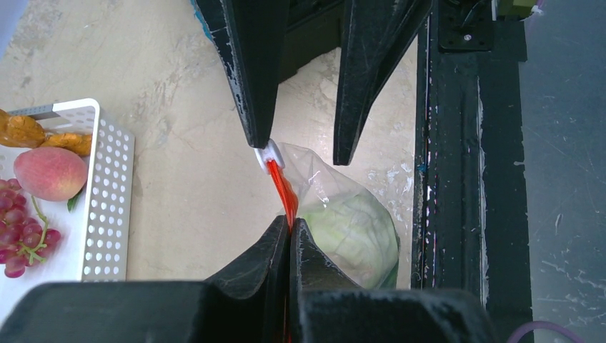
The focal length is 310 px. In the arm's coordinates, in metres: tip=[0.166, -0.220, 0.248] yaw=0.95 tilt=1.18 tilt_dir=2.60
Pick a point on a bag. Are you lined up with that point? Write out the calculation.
Bag: at (346, 216)
Going straight down, the gripper lands at: (332, 256)
Gap right in the picture ≈ 0.023 m
Gap up in the picture ≈ 0.021 m
Picture right, in the arm's axes = (cos(yaw), sin(yaw)) = (cos(0.95), sin(0.95)) = (0.582, 0.813)
Picture up, in the arm's axes = (-sin(yaw), cos(yaw)) = (-0.813, 0.582)
Move = gap right × picture right + gap up × picture up = 0.023 × (0.582, 0.813) + 0.021 × (-0.813, 0.582) = (-0.004, 0.031) m
New position = tip + move = (0.166, -0.220) + (-0.004, 0.031) = (0.162, -0.189) m
Distance to move = √((-0.004)² + 0.031²) = 0.031 m
Lined up (within 0.02 m)? 0.031 ≥ 0.02, so no
